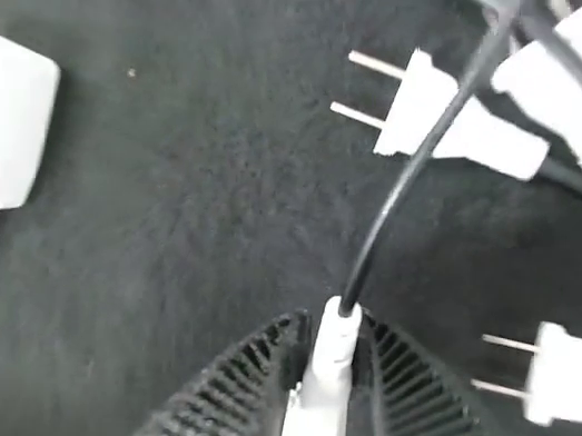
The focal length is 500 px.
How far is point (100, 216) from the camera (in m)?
0.16
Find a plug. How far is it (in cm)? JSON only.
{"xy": [314, 412], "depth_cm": 12.0}
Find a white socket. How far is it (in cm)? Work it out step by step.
Location: (22, 117)
Edges: (30, 50), (30, 190)
Span in pixels = 190 − 50 = 140 px
Physical span ≈ 4.2 cm
Distance = focal length × physical span / span in pixels = 500 × 4.2 / 140 = 15.0 cm
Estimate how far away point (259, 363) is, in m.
0.11
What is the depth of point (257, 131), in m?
0.14
